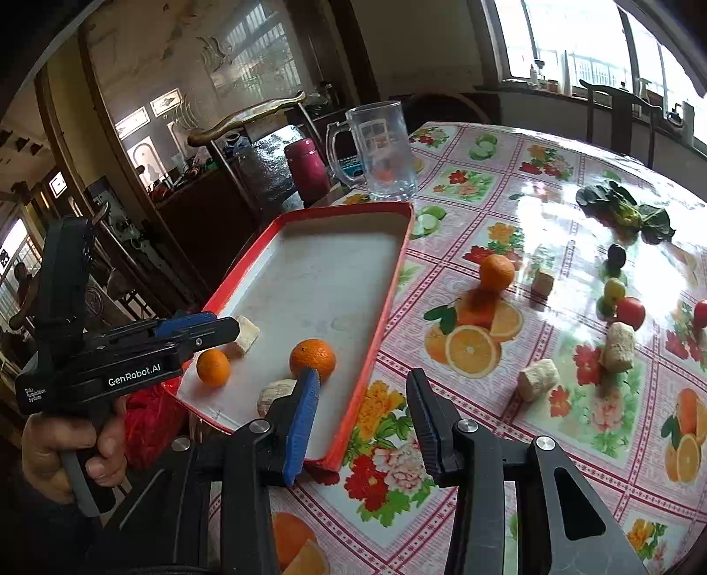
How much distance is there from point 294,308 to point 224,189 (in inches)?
40.38

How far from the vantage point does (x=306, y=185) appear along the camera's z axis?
1.722ft

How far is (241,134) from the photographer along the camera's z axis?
108.2 cm

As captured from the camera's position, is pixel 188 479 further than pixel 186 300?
No

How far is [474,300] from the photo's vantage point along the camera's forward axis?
0.23m

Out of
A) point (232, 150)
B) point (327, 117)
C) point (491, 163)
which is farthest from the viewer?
point (327, 117)

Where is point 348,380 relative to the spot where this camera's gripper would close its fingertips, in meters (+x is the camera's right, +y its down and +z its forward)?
(-0.011, 0.023, 0.079)

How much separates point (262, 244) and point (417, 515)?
36.1 centimetres

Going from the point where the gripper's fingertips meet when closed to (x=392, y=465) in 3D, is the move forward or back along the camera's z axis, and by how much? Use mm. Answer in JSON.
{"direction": "forward", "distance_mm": 28}

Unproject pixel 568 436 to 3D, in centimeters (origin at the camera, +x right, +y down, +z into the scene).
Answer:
(14.3, 9.1, 13.0)

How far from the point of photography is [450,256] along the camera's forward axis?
279 mm

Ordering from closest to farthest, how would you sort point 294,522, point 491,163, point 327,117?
1. point 294,522
2. point 491,163
3. point 327,117

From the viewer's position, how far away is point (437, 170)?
422mm

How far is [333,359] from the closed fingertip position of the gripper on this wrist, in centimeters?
7.9

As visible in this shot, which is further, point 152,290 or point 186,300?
point 186,300

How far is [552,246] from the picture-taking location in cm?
24.9

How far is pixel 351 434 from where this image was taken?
0.18 m

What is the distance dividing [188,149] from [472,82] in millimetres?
1631

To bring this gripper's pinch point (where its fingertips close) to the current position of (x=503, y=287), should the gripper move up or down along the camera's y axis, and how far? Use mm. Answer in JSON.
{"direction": "up", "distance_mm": 52}

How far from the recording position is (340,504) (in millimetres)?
145

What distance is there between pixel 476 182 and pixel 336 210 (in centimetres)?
22.5

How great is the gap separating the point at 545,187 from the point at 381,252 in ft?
0.93

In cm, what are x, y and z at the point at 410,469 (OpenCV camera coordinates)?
(3.3, 10.7, 15.2)

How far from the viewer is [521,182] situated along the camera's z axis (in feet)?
1.11

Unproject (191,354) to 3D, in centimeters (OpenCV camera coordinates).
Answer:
(-11.4, 3.3, 15.6)

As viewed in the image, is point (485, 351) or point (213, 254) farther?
point (213, 254)

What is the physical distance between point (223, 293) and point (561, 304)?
1.201 feet
